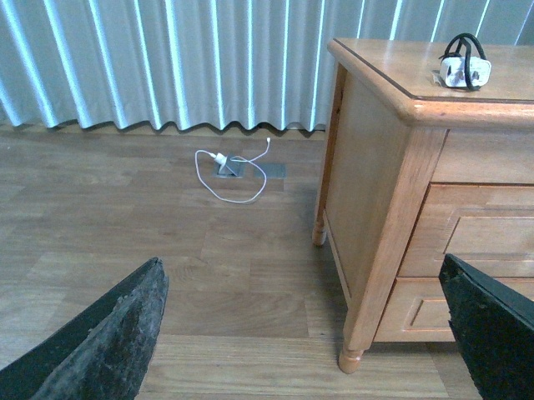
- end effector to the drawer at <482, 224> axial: 10.2 inches
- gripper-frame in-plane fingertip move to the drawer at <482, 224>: right 10.1 inches, then down 6.0 inches
